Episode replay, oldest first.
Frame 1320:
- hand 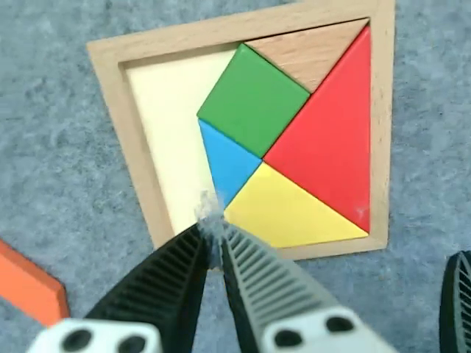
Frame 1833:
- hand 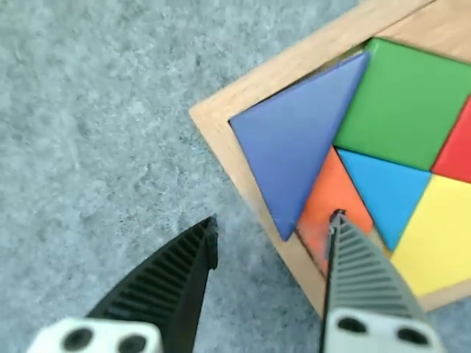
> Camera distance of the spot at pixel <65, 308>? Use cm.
15.6 centimeters.
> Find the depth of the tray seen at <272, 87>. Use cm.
10.7 centimeters.
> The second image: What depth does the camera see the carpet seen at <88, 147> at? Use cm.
12.6 centimeters.
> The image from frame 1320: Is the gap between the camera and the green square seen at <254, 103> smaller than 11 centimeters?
No.
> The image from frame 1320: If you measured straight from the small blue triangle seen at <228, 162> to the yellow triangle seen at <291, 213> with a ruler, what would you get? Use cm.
4.0 centimeters.
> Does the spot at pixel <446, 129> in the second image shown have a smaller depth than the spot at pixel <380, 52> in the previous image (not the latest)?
Yes.
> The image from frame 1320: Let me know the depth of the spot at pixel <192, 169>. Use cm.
15.9 centimeters.
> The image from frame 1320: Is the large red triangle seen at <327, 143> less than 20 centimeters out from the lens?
Yes.
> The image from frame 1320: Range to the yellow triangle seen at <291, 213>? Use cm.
16.0 centimeters.
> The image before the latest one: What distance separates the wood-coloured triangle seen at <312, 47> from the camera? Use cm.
13.0 centimeters.
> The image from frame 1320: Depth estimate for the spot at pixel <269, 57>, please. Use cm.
13.2 centimeters.
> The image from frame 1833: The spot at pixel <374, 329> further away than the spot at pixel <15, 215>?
No.
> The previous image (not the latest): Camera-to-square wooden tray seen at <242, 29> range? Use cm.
12.8 centimeters.
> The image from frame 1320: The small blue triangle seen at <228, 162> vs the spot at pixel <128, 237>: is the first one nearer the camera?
Yes.
